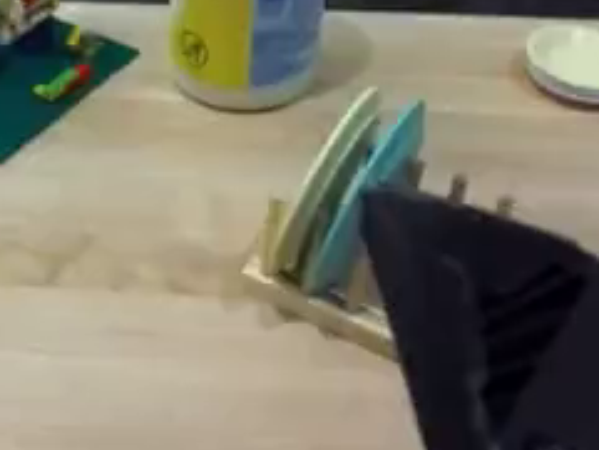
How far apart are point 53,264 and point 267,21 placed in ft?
0.686

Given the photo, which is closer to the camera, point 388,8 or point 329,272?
point 329,272

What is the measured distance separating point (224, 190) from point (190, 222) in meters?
0.037

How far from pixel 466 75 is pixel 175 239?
0.277m

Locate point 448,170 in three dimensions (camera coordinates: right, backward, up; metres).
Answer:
(0.095, -0.619, 0.037)

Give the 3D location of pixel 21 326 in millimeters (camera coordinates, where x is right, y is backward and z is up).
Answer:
(-152, -488, -57)

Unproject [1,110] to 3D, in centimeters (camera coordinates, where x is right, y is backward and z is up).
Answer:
(-20.8, -61.1, 7.9)

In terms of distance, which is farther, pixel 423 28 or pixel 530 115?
pixel 423 28

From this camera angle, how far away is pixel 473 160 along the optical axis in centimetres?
63.0

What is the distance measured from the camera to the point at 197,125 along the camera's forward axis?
0.627 metres

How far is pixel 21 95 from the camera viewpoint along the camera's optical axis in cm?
62.4

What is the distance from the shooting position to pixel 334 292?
500 mm

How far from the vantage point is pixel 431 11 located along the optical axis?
2468 millimetres

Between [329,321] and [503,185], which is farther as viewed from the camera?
[503,185]

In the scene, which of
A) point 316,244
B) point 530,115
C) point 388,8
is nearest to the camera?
point 316,244

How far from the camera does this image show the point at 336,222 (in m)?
0.441

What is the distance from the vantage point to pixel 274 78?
2.044 ft

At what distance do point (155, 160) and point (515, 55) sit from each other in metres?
0.301

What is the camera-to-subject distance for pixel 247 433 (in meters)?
0.461

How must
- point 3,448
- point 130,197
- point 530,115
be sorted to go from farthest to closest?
point 530,115 → point 130,197 → point 3,448

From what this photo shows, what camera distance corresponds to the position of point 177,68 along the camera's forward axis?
63.9 centimetres

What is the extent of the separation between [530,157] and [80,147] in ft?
0.986

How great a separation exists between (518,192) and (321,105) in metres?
0.145
